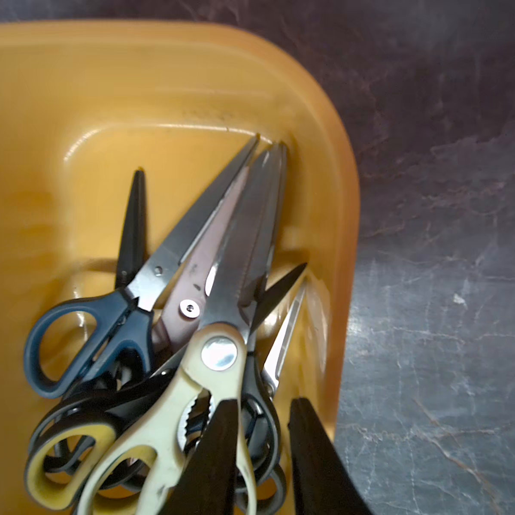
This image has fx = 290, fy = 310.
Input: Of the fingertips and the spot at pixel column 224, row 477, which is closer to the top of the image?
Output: the fingertips
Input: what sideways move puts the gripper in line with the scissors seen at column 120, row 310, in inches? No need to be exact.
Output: 3 inches to the left
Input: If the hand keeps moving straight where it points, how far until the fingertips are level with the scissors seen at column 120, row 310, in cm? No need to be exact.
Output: 5 centimeters
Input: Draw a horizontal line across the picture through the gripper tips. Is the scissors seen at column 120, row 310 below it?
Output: no
